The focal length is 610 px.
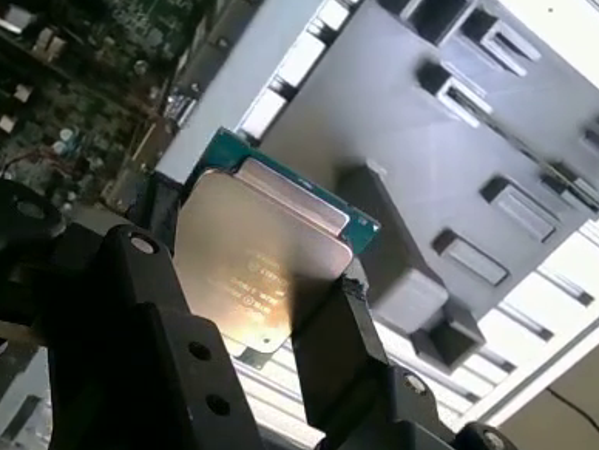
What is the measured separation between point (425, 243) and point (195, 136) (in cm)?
25.8

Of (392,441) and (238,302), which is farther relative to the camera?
(238,302)

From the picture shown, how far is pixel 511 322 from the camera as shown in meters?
0.486

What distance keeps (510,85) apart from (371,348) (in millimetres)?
305

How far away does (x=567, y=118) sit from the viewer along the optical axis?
407 millimetres

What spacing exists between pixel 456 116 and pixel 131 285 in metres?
0.337

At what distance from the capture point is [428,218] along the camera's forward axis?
0.428 metres

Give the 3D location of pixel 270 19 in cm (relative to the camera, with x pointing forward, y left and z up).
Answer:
(19.9, 1.0, 6.5)

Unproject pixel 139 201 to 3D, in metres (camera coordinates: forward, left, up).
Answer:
(0.139, 0.037, 0.005)

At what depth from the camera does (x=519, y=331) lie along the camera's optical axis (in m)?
0.491

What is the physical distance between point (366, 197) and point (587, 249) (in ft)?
0.624

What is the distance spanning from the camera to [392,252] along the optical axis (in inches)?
12.09

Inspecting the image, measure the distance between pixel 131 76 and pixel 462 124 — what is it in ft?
0.672

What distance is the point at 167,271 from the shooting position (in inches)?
4.09

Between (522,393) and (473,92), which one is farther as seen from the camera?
(522,393)

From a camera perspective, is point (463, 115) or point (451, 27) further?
point (463, 115)

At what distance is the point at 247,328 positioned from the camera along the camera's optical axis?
5.98 inches

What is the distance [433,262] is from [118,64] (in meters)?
0.249

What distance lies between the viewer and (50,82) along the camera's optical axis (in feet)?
1.122

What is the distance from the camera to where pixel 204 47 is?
0.243 metres

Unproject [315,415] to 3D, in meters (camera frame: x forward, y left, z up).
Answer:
(0.132, -0.004, -0.041)

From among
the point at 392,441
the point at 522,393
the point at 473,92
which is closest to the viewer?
the point at 392,441

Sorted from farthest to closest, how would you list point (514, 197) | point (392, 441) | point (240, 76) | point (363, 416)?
1. point (514, 197)
2. point (240, 76)
3. point (363, 416)
4. point (392, 441)
